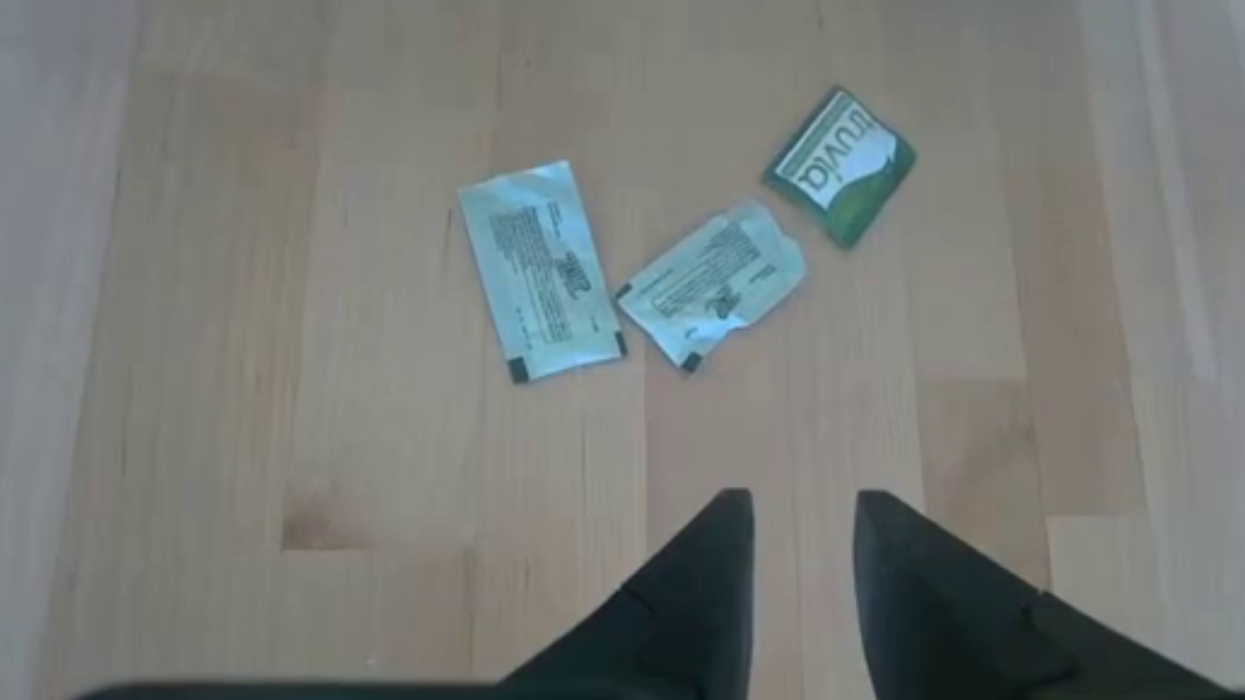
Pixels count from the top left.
> Given a 3 inches finger opening, is the green Truvia sachet narrow enough? (yes/no)
Yes
> Would the paper at 524,218 be narrow enough to fit between fingers spread 0.6 inches apart? (yes/no)
No
> Which direction, right or left, gets the green Truvia sachet over to the paper at 524,218?
left
